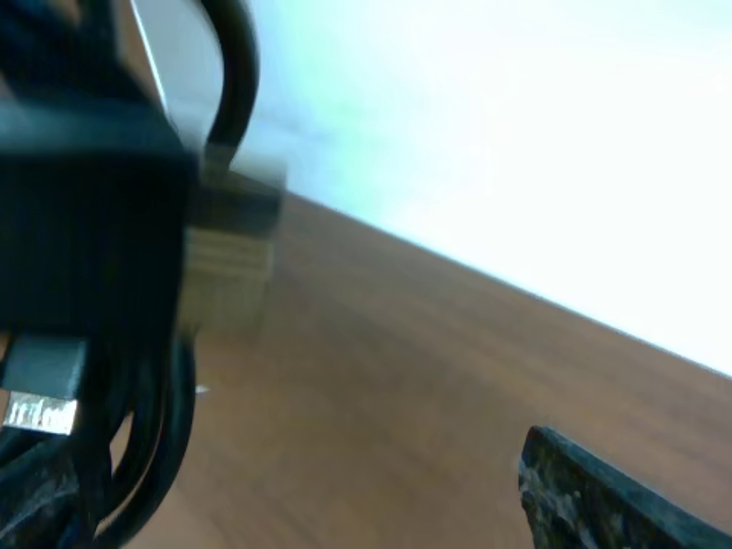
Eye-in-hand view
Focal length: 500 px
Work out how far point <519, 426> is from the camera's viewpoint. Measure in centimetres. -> About 47.1 cm.
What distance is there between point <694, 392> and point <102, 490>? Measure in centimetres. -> Around 54.2 cm.
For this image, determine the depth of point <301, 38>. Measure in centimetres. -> 63.7 cm from the camera.
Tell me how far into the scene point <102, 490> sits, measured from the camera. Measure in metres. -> 0.086 m from the camera.
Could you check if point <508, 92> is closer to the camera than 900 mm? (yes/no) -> Yes.
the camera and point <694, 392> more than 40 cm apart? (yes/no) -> Yes.
